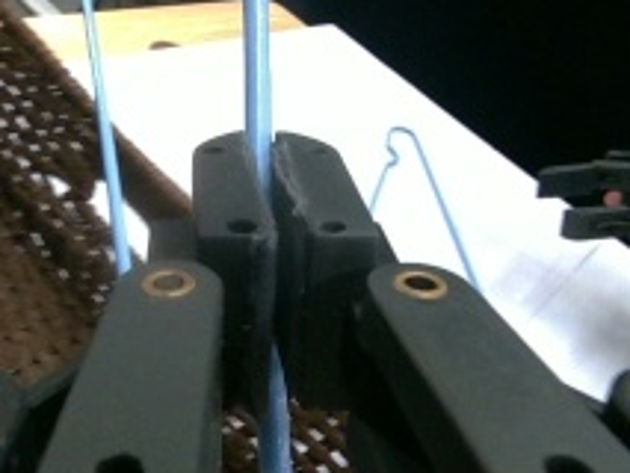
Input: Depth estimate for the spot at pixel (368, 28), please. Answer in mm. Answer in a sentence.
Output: The camera sees the spot at pixel (368, 28) at a depth of 1436 mm.
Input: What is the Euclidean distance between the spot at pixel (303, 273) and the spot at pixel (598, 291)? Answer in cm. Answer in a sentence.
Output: The 3D distance between the spot at pixel (303, 273) and the spot at pixel (598, 291) comes to 58.3 cm.
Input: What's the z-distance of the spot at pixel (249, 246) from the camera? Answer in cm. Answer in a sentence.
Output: The range from the camera to the spot at pixel (249, 246) is 8.8 cm.
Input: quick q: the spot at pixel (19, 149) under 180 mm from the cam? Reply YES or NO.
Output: NO
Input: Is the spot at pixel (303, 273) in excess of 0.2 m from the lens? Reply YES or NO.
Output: NO
